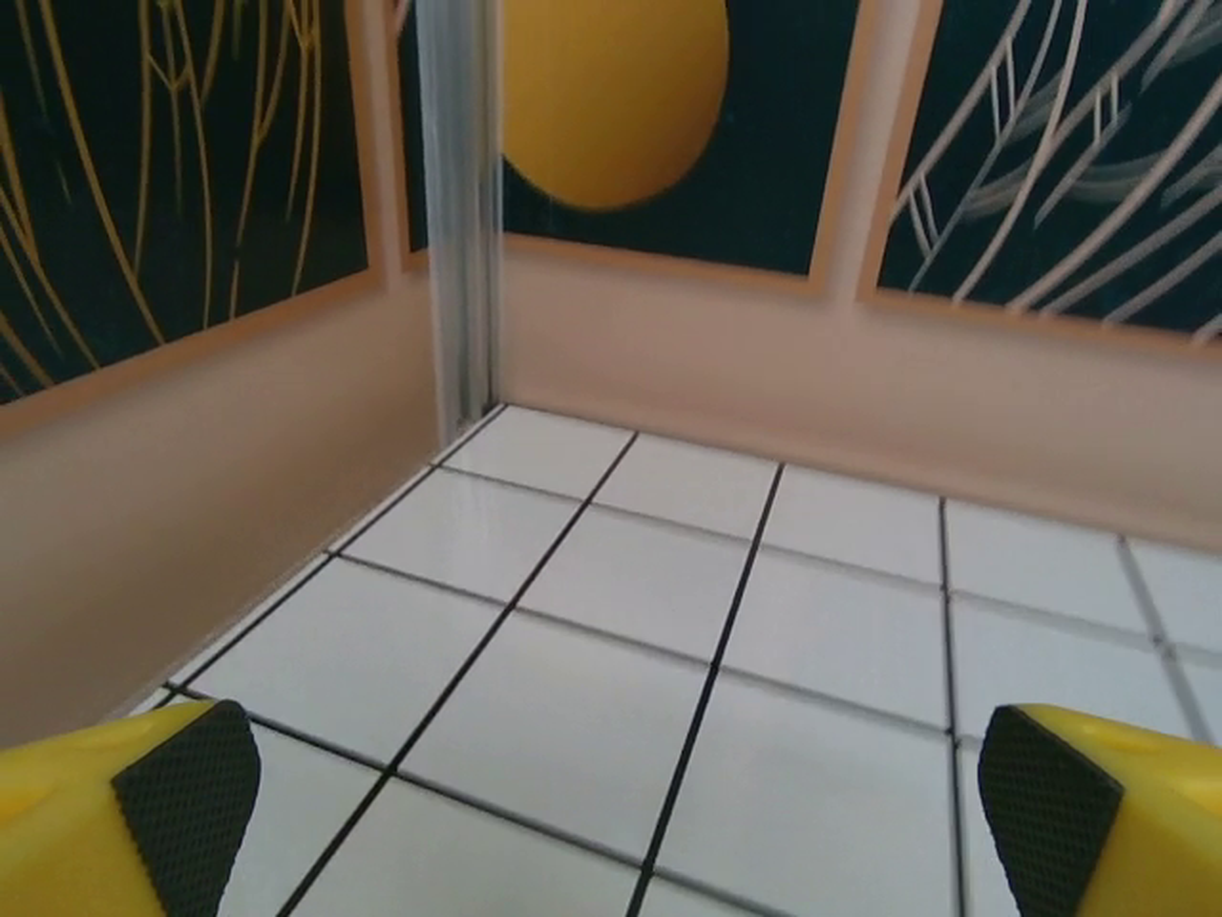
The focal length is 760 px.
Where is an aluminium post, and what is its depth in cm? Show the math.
Position in the image: (459, 211)
Endpoints: (429, 224), (501, 223)
Span in pixels = sqrt((501 - 429)^2 + (224 - 223)^2) = 72 px
Physical span: about 5.2 cm
Distance = focal length * physical span / span in pixels = 760 * 5.2 / 72 = 54.9 cm
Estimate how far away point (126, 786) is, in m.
0.071
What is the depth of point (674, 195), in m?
0.489
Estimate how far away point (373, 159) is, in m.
0.444
